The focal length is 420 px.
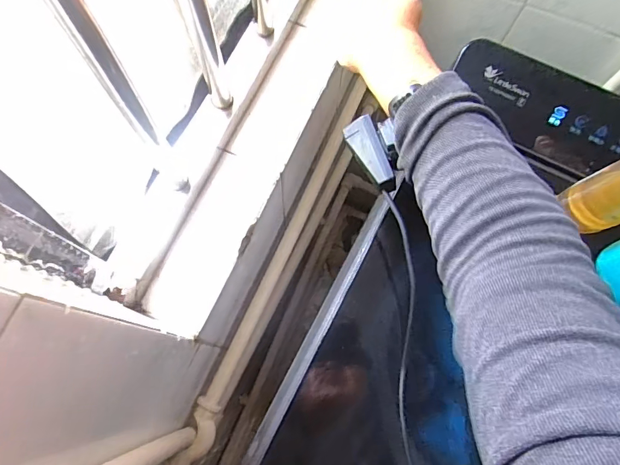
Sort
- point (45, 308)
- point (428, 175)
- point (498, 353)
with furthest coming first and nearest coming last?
point (428, 175)
point (498, 353)
point (45, 308)

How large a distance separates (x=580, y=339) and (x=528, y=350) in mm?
24

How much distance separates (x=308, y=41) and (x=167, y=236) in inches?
11.91

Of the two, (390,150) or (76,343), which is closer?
(76,343)

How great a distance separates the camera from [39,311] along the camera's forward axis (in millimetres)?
167

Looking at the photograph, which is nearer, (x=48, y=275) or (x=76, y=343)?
(x=76, y=343)

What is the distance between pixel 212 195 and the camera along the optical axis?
0.45 metres

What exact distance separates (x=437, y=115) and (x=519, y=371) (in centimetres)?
20.2

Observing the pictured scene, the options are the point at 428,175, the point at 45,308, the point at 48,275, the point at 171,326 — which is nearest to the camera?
the point at 45,308

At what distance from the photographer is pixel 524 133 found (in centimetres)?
47.0

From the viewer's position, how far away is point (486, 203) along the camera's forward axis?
29.0 centimetres

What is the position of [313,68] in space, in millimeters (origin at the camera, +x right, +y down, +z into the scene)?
(4, -203, 521)

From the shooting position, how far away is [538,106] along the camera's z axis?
1.503 feet

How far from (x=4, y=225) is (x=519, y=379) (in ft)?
0.91

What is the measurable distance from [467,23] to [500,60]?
0.797 feet

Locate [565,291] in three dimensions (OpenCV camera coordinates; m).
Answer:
(0.141, 0.033, 0.233)

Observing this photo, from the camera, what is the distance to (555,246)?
0.848ft

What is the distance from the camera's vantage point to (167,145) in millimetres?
436

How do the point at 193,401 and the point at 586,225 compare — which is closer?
the point at 586,225

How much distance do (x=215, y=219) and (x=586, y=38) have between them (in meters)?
0.60

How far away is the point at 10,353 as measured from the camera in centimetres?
16.1

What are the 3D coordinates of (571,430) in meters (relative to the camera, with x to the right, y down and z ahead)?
(0.106, 0.081, 0.172)

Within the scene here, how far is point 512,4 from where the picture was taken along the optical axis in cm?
60.6
